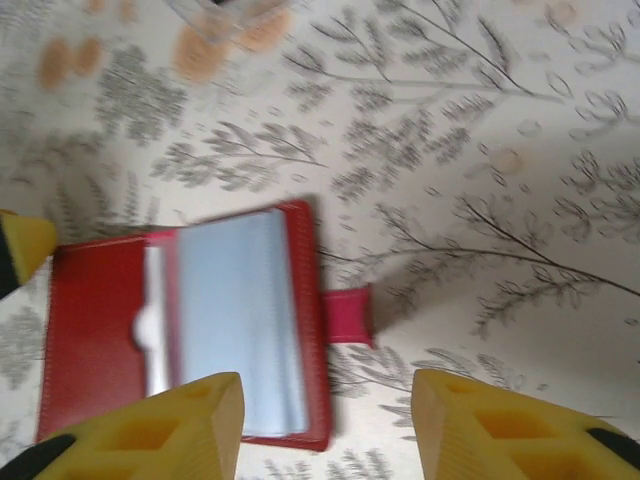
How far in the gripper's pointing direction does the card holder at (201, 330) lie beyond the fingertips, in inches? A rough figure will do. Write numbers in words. three inches
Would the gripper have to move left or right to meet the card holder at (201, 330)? left
